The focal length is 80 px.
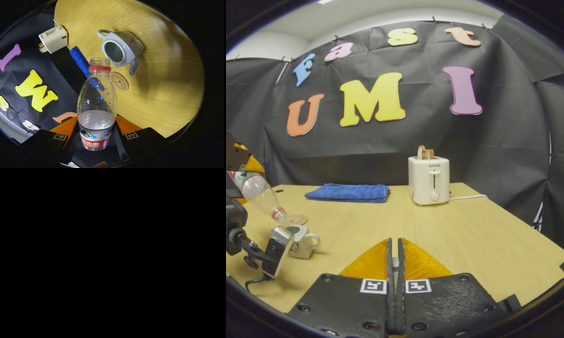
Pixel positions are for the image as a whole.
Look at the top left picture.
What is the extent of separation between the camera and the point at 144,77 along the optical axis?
0.752 feet

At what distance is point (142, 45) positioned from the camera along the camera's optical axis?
0.135 meters

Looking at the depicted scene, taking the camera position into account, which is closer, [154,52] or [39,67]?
[154,52]

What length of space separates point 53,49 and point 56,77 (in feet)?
0.808

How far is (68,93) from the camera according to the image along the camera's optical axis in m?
0.525

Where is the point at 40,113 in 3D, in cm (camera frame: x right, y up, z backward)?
(-66.8, -33.9, -40.0)

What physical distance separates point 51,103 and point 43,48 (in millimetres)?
536

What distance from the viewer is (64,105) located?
523mm

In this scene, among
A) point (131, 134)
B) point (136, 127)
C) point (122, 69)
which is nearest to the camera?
point (131, 134)

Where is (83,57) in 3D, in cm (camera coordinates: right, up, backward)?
(-19.1, 20.9, -45.2)

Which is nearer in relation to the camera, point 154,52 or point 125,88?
point 154,52

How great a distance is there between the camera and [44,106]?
41.9cm

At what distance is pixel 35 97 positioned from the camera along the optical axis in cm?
35.7

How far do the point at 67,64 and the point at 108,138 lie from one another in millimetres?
584

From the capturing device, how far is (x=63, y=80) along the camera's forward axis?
48.2 centimetres

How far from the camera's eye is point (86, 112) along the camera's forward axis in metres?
0.082

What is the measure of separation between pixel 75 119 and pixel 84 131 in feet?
0.114
